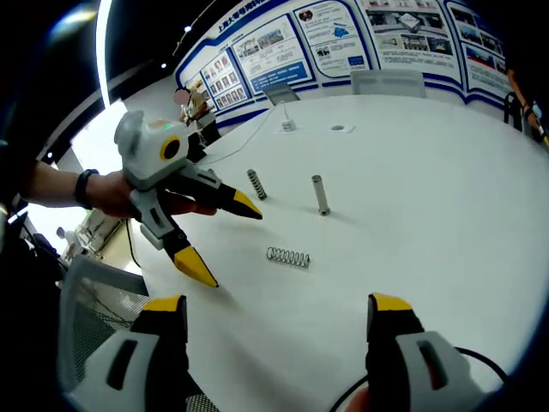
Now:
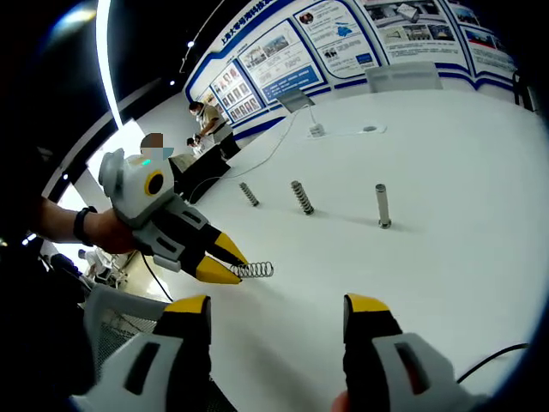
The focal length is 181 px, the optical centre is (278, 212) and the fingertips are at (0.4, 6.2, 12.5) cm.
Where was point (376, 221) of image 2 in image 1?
[316, 209]
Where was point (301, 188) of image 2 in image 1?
[255, 176]
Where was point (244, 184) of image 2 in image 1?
[211, 170]
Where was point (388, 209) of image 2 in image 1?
[325, 198]
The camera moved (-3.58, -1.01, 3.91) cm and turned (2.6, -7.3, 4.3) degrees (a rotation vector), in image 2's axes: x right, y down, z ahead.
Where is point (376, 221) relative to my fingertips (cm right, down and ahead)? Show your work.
Match in image 1: (316, 209)
Lens distortion: too large to triangulate
Depth by eye ≈ 20.4 cm
Right of the camera ≈ 12.4 cm
Down from the camera ≈ 1.2 cm
From the fingertips = (right, down, depth) − fingertips = (12.4, 1.2, 20.4) − (0.4, 6.2, 12.5) = (12.0, -5.0, 7.9) cm
Would closing now pinch that exact spot? no
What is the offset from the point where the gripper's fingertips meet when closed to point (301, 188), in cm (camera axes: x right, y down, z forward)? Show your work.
Match in image 1: (255, 176)
Lens distortion: small
Without the rotation = (255, 176) rotated by (-2.6, 7.3, -4.3) degrees = (276, 186)
Parallax in x = 276 − 301 = -25 px
Pixels from centre = 276 − 278 = -2 px
Depth = (focal length × move right − pixels from centre × move ahead) / parallax = (181 × (-3.58) − (-2) × 3.91) / (-25) = (-647.98 − (-7.82)) / (-25) = -640.16 / (-25) = 25.6 cm
Right of the camera = (x − centre x) × depth / focal length = (301 − 278) × 25.6 / 181 = 3.3 cm
Down from the camera = (y − centre y) × depth / focal length = (188 − 212) × 25.6 / 181 = -3.4 cm
From the fingertips = (right, down, depth) − fingertips = (3.3, -3.4, 25.6) − (0.4, 6.2, 12.5) = (2.9, -9.6, 13.1) cm
Would closing now pinch that exact spot? no
